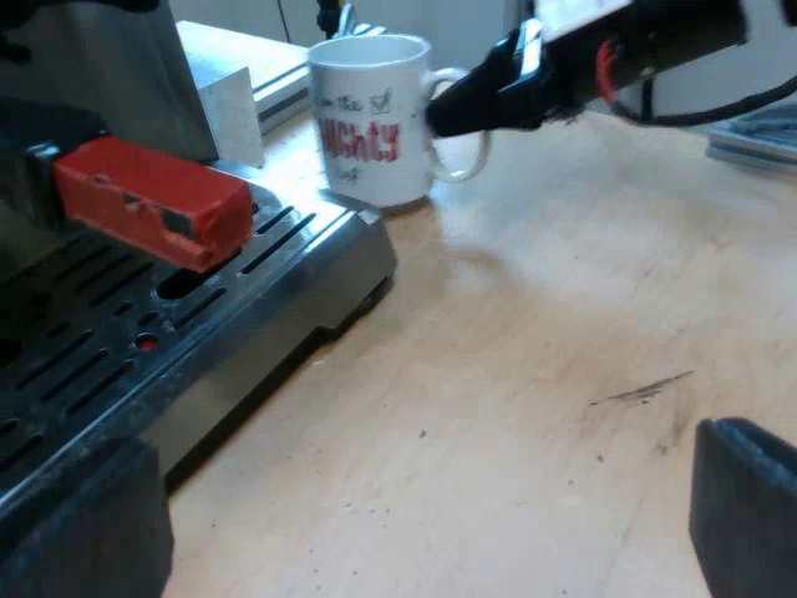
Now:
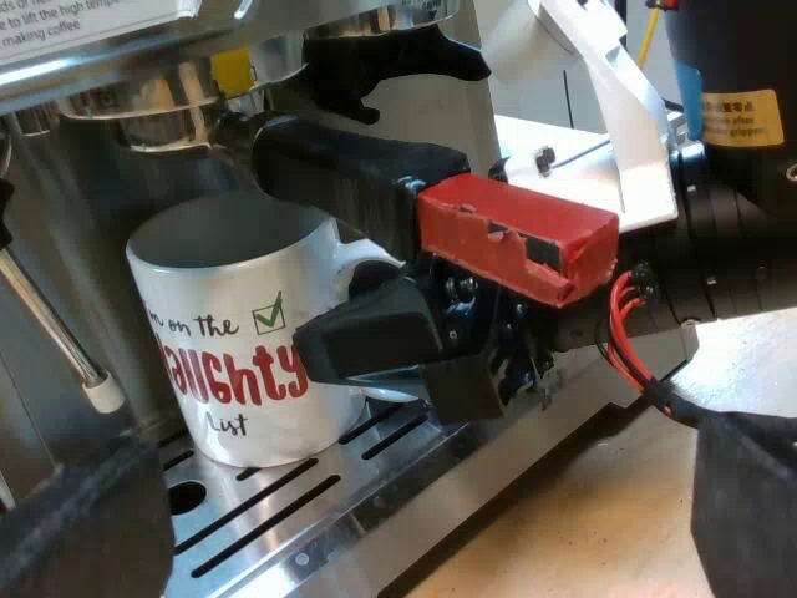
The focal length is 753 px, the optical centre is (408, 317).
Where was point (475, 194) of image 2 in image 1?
[110, 163]
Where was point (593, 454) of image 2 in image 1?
[309, 373]
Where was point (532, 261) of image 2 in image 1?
[169, 230]
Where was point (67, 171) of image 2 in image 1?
out of view
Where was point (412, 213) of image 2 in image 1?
[49, 182]
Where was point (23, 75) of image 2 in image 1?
out of view
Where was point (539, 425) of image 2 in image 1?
[251, 355]
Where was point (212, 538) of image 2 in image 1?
out of view
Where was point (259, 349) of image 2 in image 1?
out of view
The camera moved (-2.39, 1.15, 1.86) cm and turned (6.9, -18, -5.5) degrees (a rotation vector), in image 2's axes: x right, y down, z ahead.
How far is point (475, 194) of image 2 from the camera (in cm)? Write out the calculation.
Match in image 1: (110, 163)
Lens distortion: small
With the camera's turn undone = (110, 163) rotated by (-6.9, 18, 5.5) degrees = (374, 249)
Parallax in x = 374 - 475 = -101 px
Pixels from centre = 374 - 408 = -34 px
Depth = (focal length · move right - pixels from centre · move ahead) / parallax = (753 · (-2.39) - (-34) · 1.86) / (-101) = (-1799.67 - (-63.24)) / (-101) = -1736.43 / (-101) = 17.2 cm
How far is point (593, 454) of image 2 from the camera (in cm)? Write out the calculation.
Match in image 1: (309, 373)
Lens distortion: small
With the camera's turn undone = (309, 373) rotated by (-6.9, 18, 5.5) degrees = (538, 468)
Parallax in x = 538 - 593 = -55 px
Pixels from centre = 538 - 408 = 130 px
Depth = (focal length · move right - pixels from centre · move ahead) / parallax = (753 · (-2.39) - 130 · 1.86) / (-55) = (-1799.67 - 241.8) / (-55) = -2041.47 / (-55) = 37.1 cm
